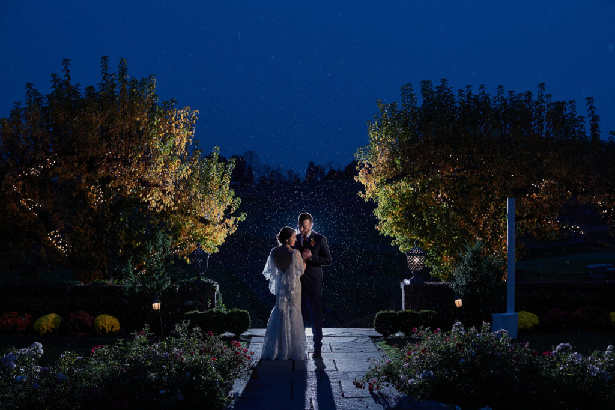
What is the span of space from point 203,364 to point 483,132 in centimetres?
1363

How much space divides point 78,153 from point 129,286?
15.0ft

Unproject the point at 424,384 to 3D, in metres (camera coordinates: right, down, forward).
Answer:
(1.20, 1.84, 5.63)

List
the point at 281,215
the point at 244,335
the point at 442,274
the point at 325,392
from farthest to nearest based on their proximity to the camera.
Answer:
the point at 281,215 > the point at 442,274 > the point at 244,335 > the point at 325,392

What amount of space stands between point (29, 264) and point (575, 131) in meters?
16.6

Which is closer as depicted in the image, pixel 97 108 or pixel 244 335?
pixel 244 335

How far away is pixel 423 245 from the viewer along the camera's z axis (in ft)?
59.2

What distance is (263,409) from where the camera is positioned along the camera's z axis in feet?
18.6

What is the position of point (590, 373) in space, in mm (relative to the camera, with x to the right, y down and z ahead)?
(2900, 1722, 5625)

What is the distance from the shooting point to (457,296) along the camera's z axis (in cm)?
1113

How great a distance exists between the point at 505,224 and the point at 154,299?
10.6 meters

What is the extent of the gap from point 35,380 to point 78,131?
1068 cm

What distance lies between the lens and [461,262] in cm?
1195

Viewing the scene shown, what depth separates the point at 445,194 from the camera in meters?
17.0

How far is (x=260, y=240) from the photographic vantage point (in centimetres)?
5275

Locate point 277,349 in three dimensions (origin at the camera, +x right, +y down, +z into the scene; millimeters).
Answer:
(-466, 2214, 8438)

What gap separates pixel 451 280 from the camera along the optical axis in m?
14.2

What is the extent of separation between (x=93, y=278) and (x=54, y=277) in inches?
946

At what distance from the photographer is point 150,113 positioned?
16078 millimetres

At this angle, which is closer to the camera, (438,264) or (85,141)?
(85,141)

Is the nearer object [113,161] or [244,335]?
[244,335]

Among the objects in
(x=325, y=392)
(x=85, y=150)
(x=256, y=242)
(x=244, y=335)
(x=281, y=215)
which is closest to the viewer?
(x=325, y=392)

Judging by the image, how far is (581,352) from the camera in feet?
29.6
